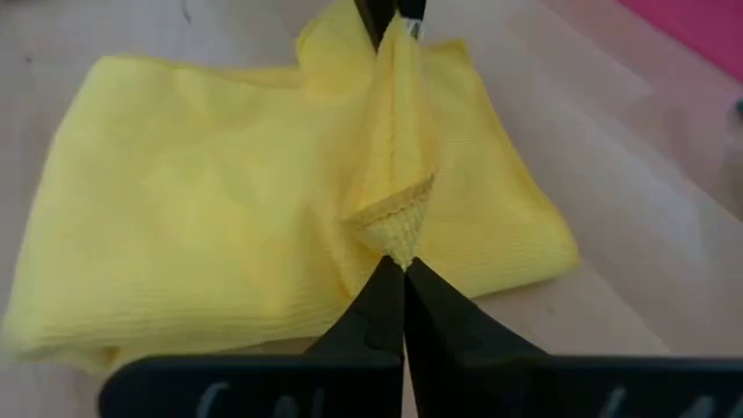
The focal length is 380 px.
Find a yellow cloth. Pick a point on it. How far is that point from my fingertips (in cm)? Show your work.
Where the fingertips would meet: pixel (407, 274), depth ≈ 10.9 cm
Yellow cloth: pixel (238, 181), depth ≈ 17.1 cm
Forward = object depth - fingertip depth = 17.1 - 10.9 = 6.2 cm
Right of the fingertips ≈ -7.0 cm
Down from the fingertips ≈ -3.1 cm
Straight-line distance = √(forward² + right² + down²) = √(6.2² + (-7.0)² + (-3.1)²) = 9.9 cm
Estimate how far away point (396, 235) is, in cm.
11.2
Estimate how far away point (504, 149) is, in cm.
20.6
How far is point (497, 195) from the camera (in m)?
0.189
